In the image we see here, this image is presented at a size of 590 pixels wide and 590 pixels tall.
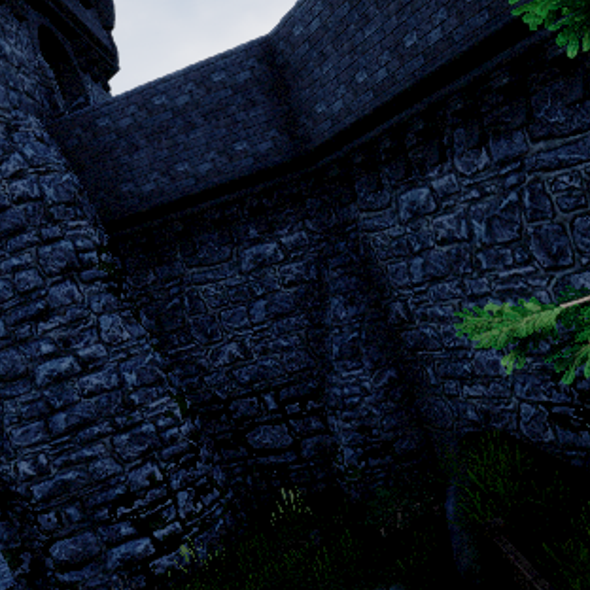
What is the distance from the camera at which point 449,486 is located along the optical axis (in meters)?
11.4

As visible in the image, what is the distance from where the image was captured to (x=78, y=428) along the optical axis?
13.0 metres

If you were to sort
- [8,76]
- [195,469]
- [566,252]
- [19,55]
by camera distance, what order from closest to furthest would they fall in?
[566,252]
[195,469]
[8,76]
[19,55]

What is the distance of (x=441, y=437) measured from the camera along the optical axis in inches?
519

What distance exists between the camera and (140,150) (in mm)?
15289

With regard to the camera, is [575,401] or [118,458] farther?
[118,458]

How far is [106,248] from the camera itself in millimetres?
14519

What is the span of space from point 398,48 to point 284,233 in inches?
215

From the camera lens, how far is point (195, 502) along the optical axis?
13598mm

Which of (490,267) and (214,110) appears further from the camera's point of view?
(214,110)

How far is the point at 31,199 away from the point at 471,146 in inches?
353

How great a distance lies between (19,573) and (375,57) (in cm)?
1338

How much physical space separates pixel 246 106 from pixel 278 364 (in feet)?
19.6

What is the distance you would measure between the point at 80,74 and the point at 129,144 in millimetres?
6070

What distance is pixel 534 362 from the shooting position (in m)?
10.2

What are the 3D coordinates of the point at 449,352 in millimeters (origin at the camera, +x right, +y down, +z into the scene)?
(3239, 1237, 12200)

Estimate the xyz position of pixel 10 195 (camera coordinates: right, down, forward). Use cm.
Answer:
(-565, -186, 1359)

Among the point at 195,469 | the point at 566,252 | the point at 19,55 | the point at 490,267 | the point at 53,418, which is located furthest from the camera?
the point at 19,55

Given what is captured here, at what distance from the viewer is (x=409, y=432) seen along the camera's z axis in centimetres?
1334

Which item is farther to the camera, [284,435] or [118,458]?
[284,435]

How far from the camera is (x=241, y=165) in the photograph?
47.8ft

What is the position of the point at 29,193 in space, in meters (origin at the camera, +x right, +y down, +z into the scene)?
(-5.28, -1.91, 13.59)

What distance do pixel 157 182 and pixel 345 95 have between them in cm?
527
